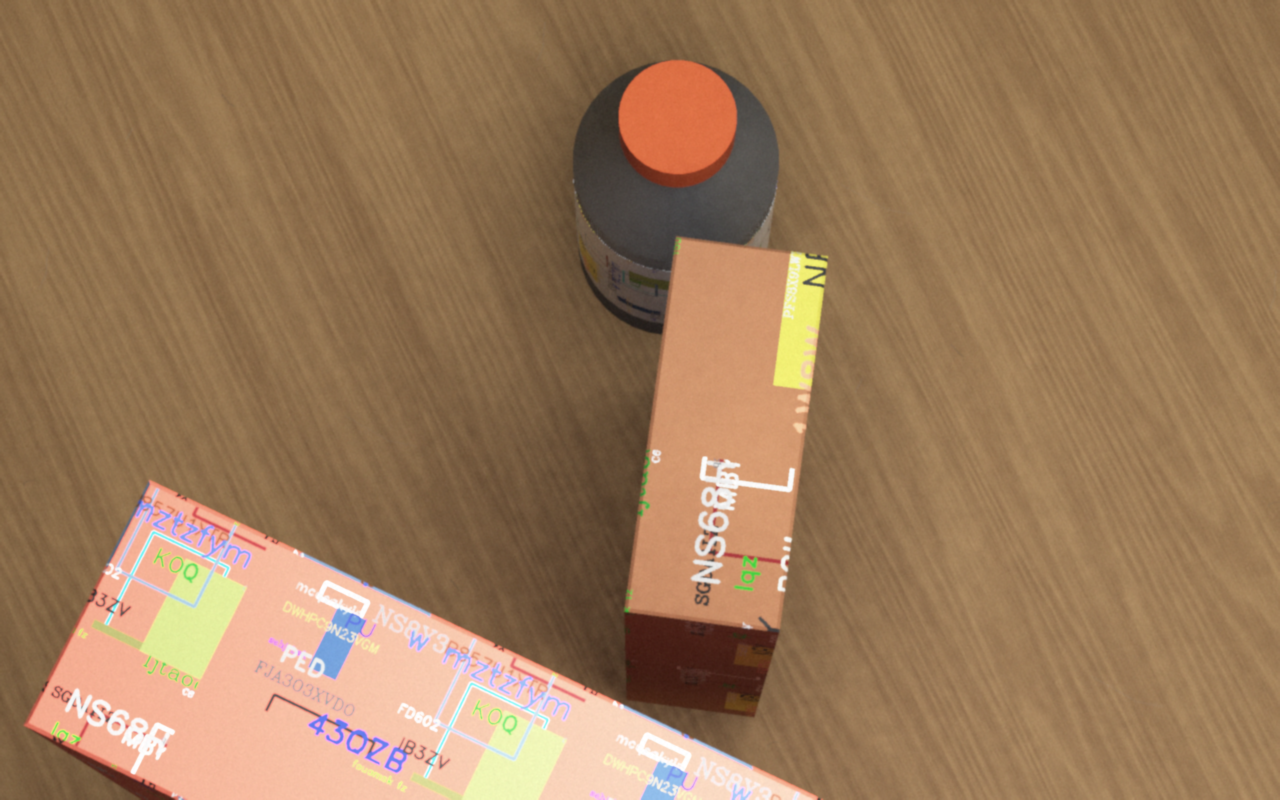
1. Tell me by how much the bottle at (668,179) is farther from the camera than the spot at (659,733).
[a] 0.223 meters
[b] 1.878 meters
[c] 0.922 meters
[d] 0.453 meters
[a]
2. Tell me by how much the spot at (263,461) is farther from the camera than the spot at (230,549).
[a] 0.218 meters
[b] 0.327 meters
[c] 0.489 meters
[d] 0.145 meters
[b]
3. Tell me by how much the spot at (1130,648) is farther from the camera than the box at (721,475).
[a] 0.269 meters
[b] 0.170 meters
[b]
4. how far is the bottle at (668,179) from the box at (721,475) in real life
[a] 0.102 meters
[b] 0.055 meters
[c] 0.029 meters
[a]
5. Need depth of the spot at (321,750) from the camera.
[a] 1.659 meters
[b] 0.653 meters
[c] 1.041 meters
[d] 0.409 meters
[b]
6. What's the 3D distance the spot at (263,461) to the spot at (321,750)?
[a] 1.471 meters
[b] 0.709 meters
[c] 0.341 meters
[c]
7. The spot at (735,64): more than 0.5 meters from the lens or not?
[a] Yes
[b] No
[a]
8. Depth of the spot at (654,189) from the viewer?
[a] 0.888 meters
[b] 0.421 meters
[a]
